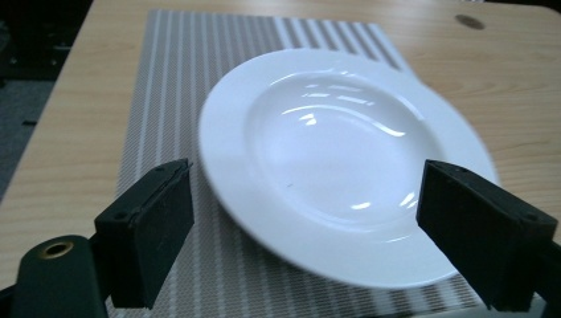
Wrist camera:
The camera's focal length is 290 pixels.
**Estimate depth: point (318, 264). Tell me briefly.**
About 14.4 centimetres.

**Locate a plate and estimate the distance from the camera (centimeters).**
(343, 159), 22.7 centimetres

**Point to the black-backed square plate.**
No black-backed square plate in view, so I can't say.

